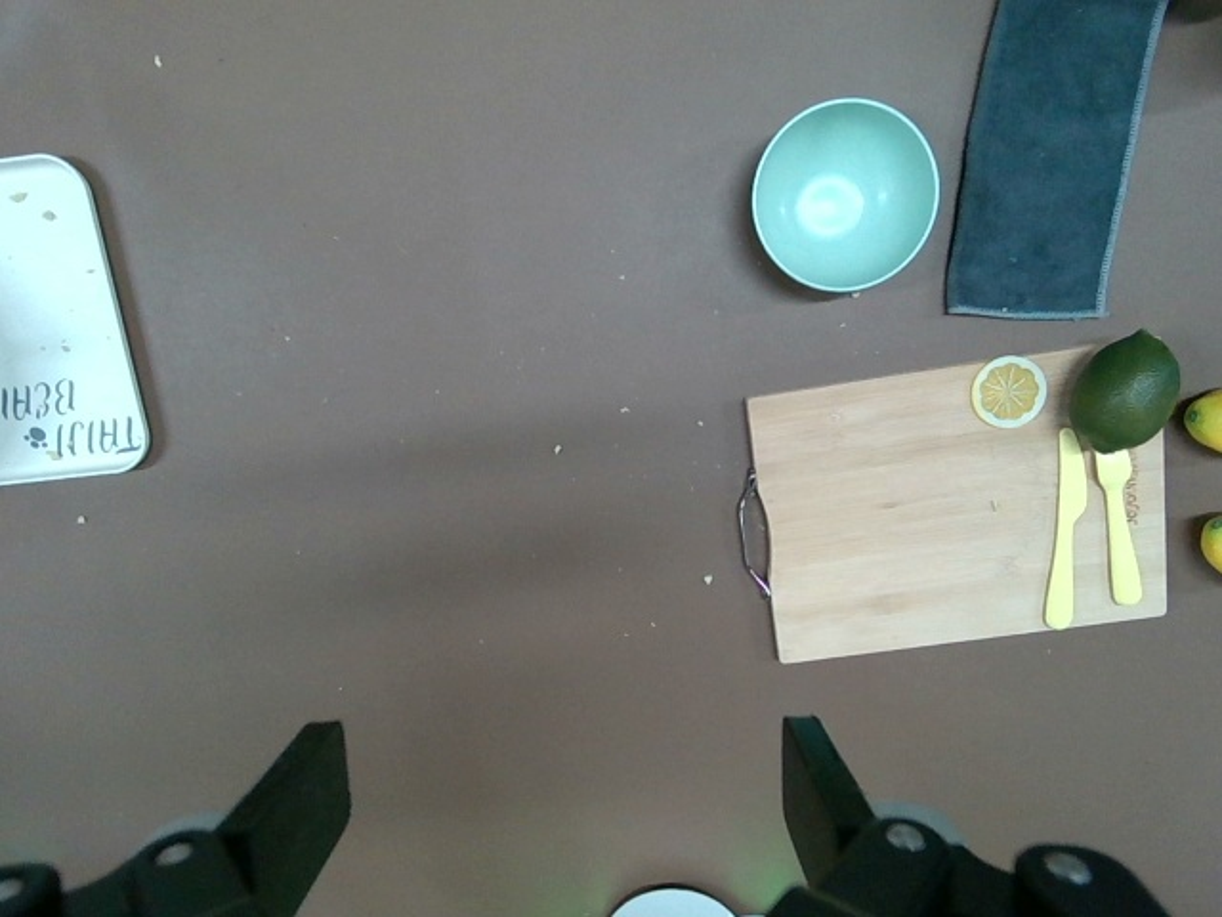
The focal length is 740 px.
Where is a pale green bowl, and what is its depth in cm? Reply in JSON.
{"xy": [846, 176], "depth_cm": 56.7}
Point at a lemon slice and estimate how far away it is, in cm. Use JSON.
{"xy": [1012, 386], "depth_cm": 58.8}
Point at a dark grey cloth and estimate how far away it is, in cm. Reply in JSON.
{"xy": [1066, 65], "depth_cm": 55.0}
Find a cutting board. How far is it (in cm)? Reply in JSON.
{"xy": [909, 511], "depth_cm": 61.4}
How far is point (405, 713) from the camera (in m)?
0.689
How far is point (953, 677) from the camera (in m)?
0.652
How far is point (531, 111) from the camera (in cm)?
58.0
